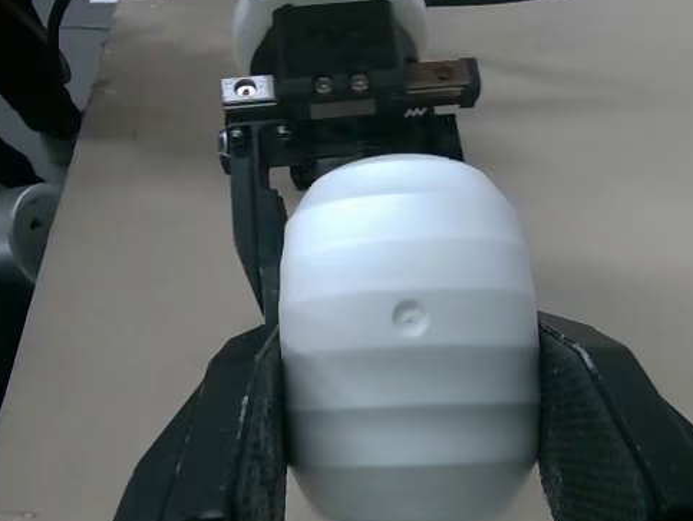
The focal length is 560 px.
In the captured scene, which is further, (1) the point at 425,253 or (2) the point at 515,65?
(2) the point at 515,65

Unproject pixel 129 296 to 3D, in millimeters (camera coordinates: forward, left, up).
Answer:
(235, 89, -15)

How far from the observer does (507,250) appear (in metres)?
0.085

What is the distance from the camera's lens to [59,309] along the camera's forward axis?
0.766 ft

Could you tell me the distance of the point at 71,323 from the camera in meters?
0.231

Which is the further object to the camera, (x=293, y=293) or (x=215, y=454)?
(x=293, y=293)

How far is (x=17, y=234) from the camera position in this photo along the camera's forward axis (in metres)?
0.371

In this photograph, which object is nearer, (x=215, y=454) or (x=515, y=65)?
(x=215, y=454)

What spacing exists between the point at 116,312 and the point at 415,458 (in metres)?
0.186

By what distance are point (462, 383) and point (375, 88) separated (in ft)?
0.354

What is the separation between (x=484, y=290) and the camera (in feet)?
0.261

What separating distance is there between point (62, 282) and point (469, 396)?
0.693ft

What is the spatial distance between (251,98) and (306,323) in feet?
0.321

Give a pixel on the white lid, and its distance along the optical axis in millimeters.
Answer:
(403, 352), 78 millimeters

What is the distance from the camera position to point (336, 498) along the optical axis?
81 millimetres

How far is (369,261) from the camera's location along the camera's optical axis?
0.266 ft

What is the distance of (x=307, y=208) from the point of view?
0.308 ft

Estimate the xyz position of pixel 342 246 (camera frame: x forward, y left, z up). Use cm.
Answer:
(8.4, 0.1, 0.2)
